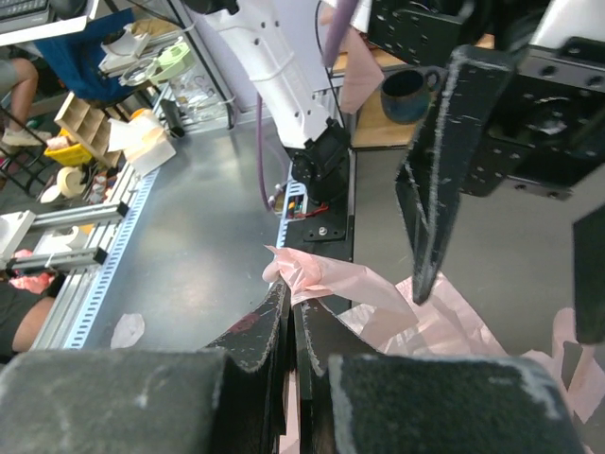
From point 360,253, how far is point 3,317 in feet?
2.255

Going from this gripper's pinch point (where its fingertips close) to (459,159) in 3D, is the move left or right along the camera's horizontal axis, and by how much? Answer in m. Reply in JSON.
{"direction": "right", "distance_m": 0.077}

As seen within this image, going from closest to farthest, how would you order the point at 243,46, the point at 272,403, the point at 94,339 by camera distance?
the point at 272,403, the point at 243,46, the point at 94,339

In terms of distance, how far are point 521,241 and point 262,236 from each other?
392 millimetres

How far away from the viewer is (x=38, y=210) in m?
2.432

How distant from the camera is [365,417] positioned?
0.030m

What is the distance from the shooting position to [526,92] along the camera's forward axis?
0.170 meters

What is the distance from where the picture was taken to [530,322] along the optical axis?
43.1 centimetres

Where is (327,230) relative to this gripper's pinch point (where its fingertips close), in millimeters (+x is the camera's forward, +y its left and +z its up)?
(448, -44, 20)

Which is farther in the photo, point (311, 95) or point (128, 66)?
point (128, 66)

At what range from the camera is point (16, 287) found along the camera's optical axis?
31.22 inches

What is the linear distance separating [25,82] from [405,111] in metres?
2.617

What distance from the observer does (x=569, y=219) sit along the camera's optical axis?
1.584ft

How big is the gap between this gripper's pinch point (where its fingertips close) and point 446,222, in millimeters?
86

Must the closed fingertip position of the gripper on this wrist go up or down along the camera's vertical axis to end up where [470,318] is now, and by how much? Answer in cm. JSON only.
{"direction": "down", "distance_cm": 8.9}

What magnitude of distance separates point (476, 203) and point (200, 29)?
0.622 m

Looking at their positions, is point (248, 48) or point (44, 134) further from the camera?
point (44, 134)

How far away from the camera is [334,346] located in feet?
0.260

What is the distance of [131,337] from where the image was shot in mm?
606

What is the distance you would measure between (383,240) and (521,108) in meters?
0.391

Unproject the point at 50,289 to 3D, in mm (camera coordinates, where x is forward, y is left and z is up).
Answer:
(797, 548, -130)

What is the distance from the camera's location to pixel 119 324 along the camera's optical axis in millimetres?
629

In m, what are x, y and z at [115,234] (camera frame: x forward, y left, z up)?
(0.778, 0.394, -0.008)

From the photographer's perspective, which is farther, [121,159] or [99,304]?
[121,159]

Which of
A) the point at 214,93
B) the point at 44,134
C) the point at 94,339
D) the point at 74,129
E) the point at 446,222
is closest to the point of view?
the point at 446,222

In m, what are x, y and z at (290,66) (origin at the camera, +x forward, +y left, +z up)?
(0.452, 0.014, 0.200)

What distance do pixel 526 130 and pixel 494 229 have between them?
1.183 feet
